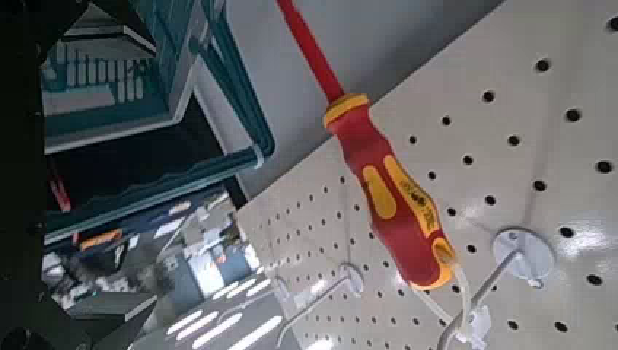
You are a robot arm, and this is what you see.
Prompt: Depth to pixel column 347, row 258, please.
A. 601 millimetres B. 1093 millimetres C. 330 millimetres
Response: C

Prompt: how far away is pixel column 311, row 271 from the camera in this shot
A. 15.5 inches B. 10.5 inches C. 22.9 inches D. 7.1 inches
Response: A

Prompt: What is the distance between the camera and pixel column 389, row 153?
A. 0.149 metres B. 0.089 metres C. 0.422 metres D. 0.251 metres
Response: A

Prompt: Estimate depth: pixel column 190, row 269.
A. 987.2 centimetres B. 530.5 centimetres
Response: B

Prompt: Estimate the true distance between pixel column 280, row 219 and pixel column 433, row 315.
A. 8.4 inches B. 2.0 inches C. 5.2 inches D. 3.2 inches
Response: A

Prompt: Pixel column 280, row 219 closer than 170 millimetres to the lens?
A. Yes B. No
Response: B

